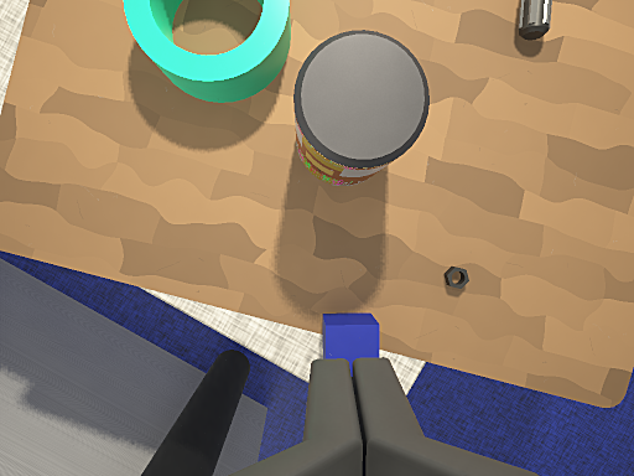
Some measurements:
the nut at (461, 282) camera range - 328 millimeters
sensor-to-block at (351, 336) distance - 291 millimeters
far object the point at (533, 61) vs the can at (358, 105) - the point at (533, 61)
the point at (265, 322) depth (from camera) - 328 millimeters
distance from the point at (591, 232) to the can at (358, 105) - 246 millimeters
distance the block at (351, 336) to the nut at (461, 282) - 105 millimeters
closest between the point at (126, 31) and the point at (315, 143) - the point at (315, 143)
